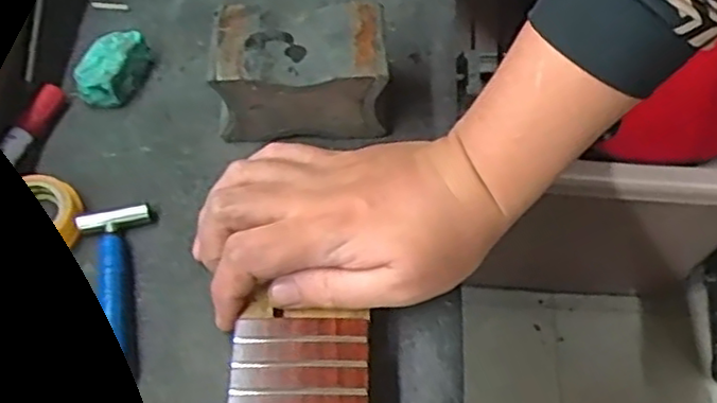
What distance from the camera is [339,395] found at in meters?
0.335

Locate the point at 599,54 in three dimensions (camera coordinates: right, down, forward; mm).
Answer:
(111, -68, 331)

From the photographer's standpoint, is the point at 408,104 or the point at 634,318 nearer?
the point at 408,104

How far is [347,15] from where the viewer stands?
437 mm

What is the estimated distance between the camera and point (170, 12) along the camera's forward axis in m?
0.535

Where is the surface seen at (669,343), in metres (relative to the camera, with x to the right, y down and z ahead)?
(0.506, 0.230, 1.169)

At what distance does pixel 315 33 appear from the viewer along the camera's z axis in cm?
43.4

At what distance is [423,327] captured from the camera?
0.385 meters

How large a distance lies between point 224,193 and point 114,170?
11.5cm

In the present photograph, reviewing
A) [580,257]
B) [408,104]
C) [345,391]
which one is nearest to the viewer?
[345,391]

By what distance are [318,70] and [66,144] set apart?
17.7 centimetres

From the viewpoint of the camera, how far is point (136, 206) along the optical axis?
419 mm

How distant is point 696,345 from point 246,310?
100.2 cm

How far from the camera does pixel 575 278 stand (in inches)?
47.83

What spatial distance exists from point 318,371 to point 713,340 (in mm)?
1007

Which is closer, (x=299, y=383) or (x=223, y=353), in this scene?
(x=299, y=383)

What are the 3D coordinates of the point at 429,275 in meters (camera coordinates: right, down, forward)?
(0.035, 0.037, 0.359)

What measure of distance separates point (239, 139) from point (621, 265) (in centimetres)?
89.7

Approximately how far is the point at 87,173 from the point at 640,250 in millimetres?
952

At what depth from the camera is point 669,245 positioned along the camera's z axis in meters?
1.146

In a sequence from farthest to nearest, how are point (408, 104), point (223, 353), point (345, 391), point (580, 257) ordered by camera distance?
point (580, 257) → point (408, 104) → point (223, 353) → point (345, 391)

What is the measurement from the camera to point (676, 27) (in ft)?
1.017
